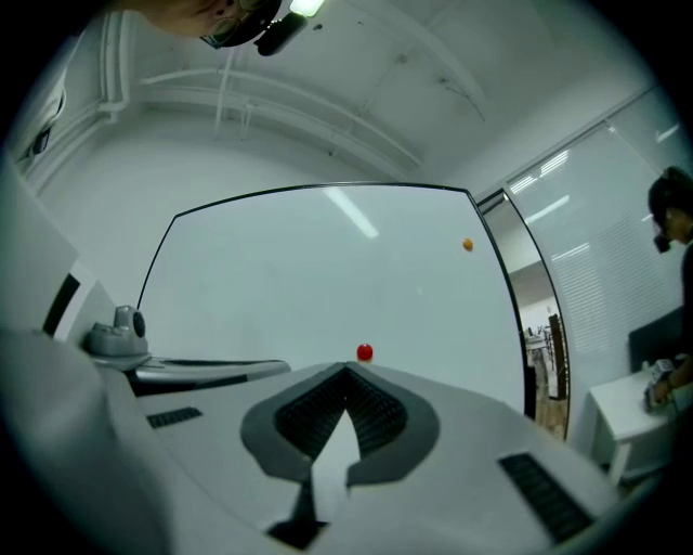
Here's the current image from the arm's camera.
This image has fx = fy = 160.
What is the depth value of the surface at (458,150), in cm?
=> Approximately 139.9 cm
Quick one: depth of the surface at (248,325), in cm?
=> Approximately 30.8 cm
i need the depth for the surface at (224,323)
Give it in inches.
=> Approximately 12.2 in
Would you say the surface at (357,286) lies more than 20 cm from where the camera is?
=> Yes
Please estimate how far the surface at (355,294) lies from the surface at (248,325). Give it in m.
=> Approximately 0.237 m
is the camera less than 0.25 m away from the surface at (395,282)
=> No
